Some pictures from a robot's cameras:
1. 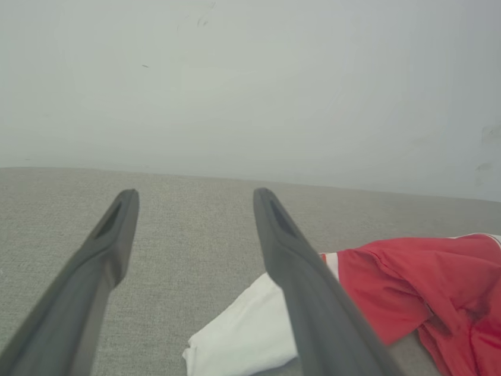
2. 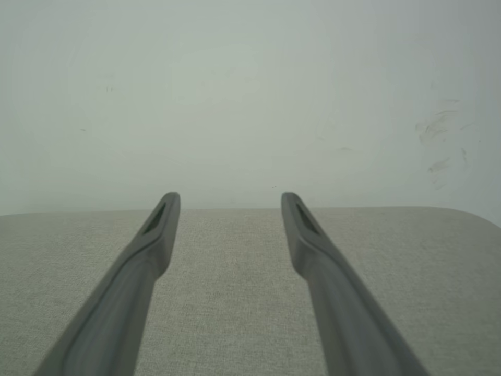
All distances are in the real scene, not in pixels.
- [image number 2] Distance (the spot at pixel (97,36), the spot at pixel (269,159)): 19.6 inches.
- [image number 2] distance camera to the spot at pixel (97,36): 21.5 inches.
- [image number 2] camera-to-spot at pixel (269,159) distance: 24.8 inches.
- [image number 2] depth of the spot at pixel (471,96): 21.6 inches.
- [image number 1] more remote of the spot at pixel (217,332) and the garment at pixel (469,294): The garment at pixel (469,294).
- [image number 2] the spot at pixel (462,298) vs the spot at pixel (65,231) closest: The spot at pixel (462,298).
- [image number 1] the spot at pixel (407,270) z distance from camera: 10.4 inches.
